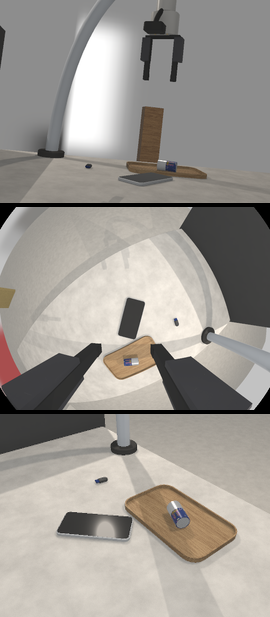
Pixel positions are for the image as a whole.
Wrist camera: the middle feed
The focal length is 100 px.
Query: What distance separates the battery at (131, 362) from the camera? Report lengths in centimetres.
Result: 36cm.
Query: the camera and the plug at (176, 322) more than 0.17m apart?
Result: Yes.
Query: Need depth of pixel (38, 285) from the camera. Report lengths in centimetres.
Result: 103cm.
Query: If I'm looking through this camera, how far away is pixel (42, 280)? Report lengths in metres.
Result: 1.03m.
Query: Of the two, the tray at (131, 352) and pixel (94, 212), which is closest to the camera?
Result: The tray at (131, 352).
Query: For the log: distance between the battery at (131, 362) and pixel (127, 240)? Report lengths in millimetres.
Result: 1304mm.
